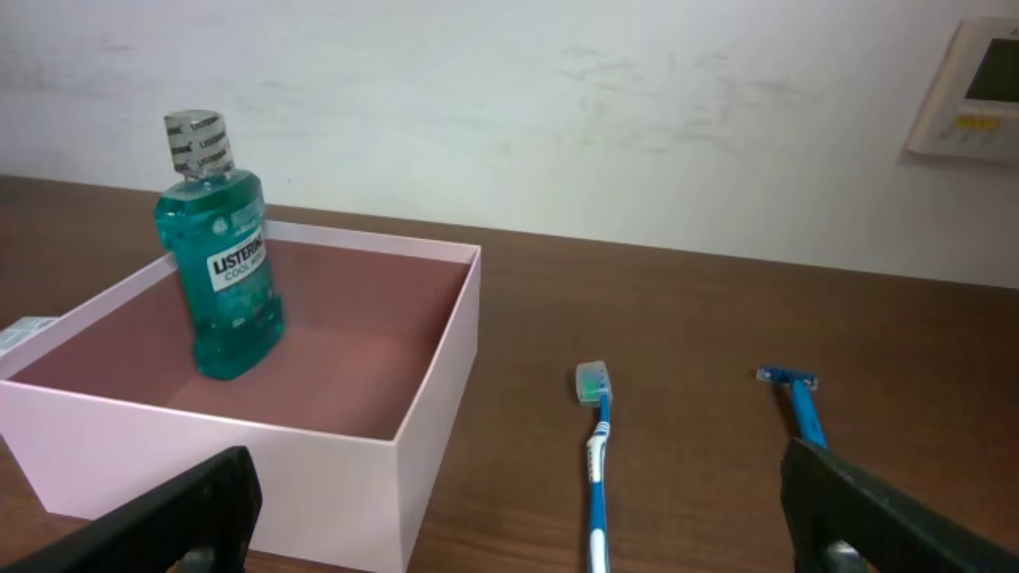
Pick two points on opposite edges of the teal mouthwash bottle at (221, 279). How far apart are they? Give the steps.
Actual size ≈ 17.8 cm
Edge pixels: (191, 109), (239, 374)
Size in pixels = √((239 - 191)² + (374 - 109)²) = 269 px
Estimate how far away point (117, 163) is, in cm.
66.2
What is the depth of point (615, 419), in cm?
35.6
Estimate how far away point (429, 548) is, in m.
0.26
